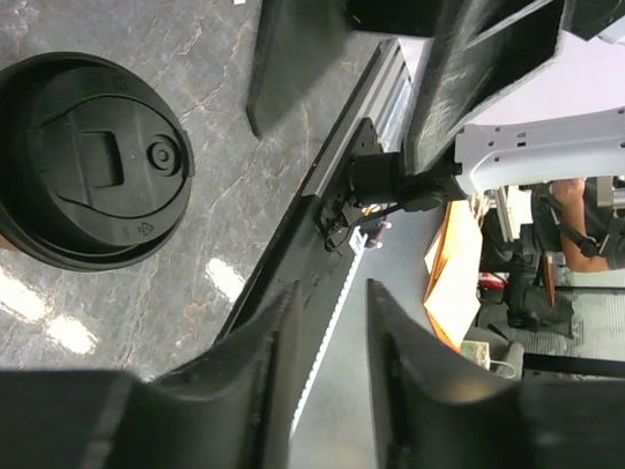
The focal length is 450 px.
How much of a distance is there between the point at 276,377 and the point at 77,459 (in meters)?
0.054

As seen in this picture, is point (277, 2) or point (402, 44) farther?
point (402, 44)

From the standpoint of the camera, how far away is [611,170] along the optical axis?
400 millimetres

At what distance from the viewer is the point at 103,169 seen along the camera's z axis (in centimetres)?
17.7

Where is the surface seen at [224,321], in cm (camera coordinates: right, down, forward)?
(-7.4, 7.4, 38.7)

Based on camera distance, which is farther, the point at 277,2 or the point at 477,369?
the point at 277,2

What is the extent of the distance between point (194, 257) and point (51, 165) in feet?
0.676

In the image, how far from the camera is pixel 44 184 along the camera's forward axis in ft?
0.514

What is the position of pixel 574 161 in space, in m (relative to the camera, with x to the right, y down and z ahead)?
(0.246, -0.069, 0.410)

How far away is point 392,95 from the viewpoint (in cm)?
71.0

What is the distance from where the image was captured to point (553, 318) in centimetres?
393.6

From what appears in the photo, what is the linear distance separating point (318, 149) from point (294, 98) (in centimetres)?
37.0

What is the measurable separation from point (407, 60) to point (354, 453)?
0.618 metres

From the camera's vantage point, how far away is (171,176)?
20.3cm

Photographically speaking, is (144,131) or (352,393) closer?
(144,131)

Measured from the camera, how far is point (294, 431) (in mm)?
457

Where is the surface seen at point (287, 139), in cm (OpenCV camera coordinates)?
(-2.6, -9.9, 47.1)

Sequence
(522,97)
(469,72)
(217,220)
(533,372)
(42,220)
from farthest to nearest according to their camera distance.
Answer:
1. (533,372)
2. (522,97)
3. (217,220)
4. (42,220)
5. (469,72)

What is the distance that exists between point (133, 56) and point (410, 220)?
0.531 m

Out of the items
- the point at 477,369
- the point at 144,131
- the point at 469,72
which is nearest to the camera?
the point at 477,369

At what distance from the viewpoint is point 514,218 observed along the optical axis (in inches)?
57.08

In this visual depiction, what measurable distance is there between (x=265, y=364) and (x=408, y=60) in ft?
2.548

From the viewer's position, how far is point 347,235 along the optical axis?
55.3cm
